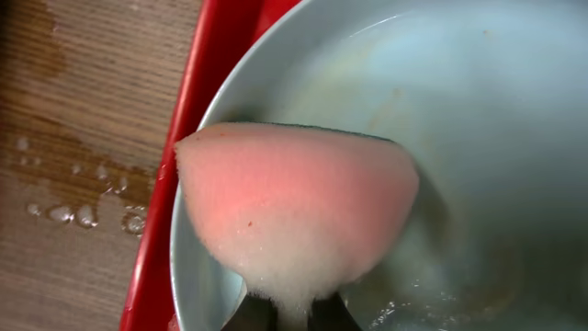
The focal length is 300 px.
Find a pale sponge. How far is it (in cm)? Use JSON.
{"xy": [300, 192], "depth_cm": 7.2}
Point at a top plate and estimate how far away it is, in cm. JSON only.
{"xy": [450, 76], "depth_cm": 9.2}
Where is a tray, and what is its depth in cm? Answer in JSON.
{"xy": [233, 21], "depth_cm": 9.9}
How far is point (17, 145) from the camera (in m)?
0.121
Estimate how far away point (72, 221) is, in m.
0.121
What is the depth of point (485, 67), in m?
0.090
